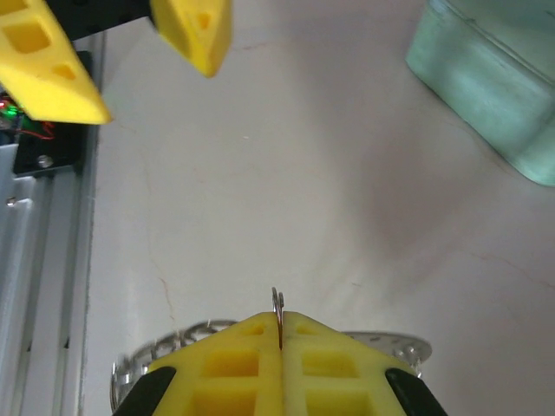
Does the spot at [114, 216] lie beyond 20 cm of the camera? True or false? true
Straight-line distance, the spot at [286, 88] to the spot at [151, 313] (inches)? approx. 11.7 in
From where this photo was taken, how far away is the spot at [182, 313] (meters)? approx. 0.281 m
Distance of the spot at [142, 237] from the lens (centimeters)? approx. 31.8 cm
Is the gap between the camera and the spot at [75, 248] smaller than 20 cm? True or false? false
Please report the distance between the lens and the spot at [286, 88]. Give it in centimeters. approx. 42.0 cm
